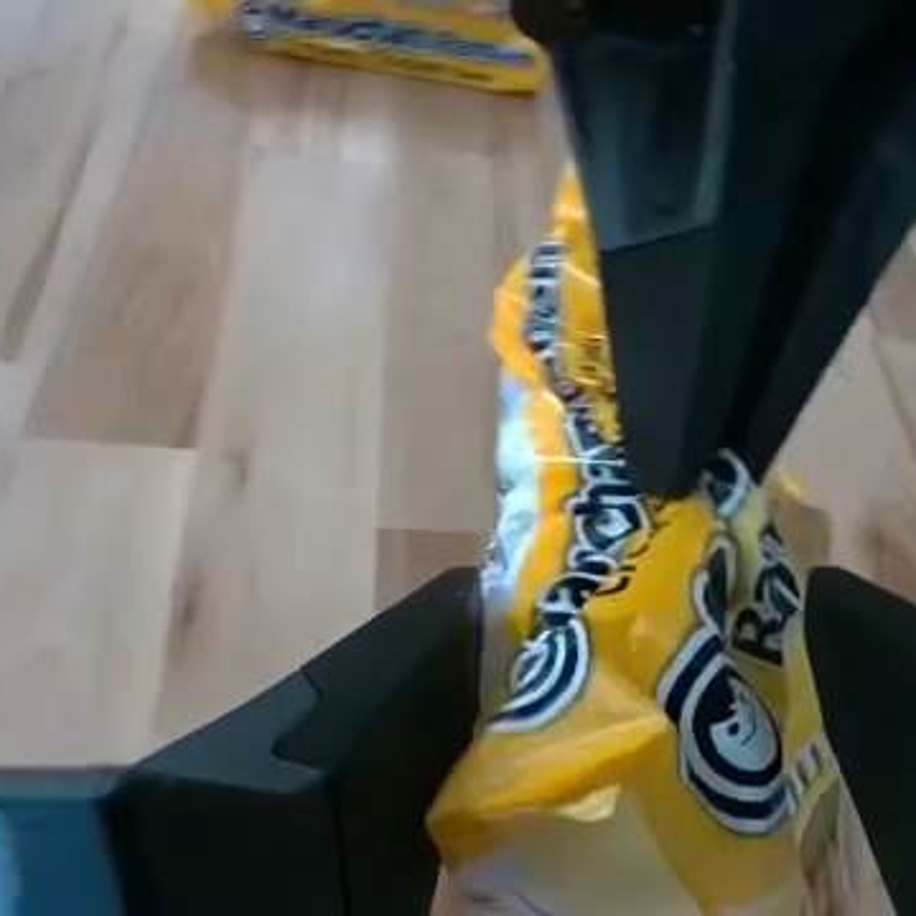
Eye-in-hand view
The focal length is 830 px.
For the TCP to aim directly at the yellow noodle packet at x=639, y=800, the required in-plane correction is 0.1 in to the left and 0.3 in down.
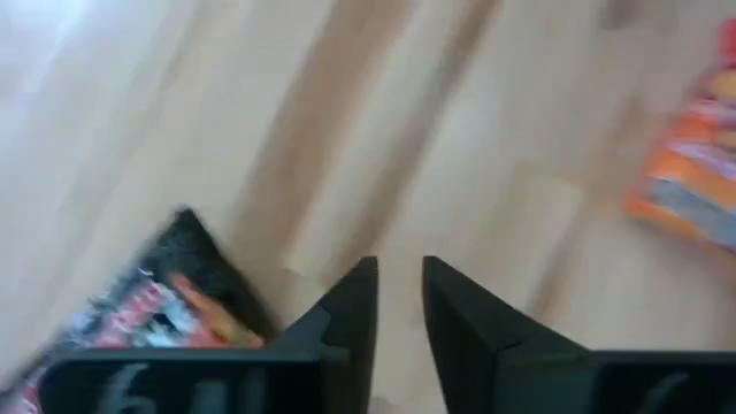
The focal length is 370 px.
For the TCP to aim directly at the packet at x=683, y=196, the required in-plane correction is 5.6 in to the right and 0.0 in up.
